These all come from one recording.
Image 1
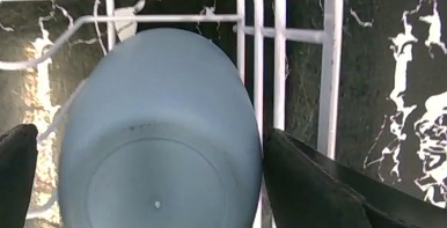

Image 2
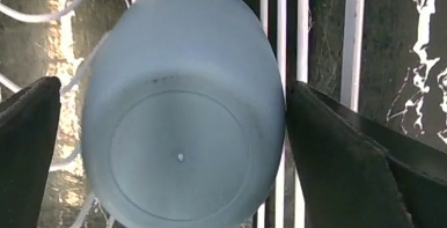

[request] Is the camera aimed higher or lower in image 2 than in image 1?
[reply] lower
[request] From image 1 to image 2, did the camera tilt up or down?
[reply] down
